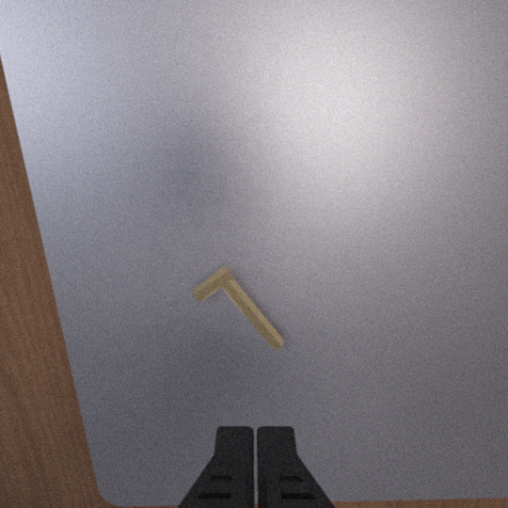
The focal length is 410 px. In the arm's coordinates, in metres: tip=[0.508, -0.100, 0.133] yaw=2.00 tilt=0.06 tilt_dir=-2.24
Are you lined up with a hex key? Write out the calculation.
Hex key: at (241, 303)
Spot straight below the gripper: (258, 303)
Offset right in the image ~ -0.009 m
Offset up in the image ~ 0.003 m
Image right, in the arm's axes = (cos(yaw), sin(yaw)) = (cos(2.00), sin(2.00)) = (-0.416, 0.909)
Image up, in the arm's axes = (-sin(yaw), cos(yaw)) = (-0.909, -0.416)
Move = offset right * image right + offset up * image up = -0.009 * (-0.416, 0.909) + 0.003 * (-0.909, -0.416) = (0.001, -0.009) m
New position = tip + move = (0.508, -0.100) + (0.001, -0.009) = (0.509, -0.109) m
Distance to move = sqrt(0.001**2 + (-0.009)**2) = 0.009 m
Lined up (within 0.02 m)? 0.009 < 0.02, so yes
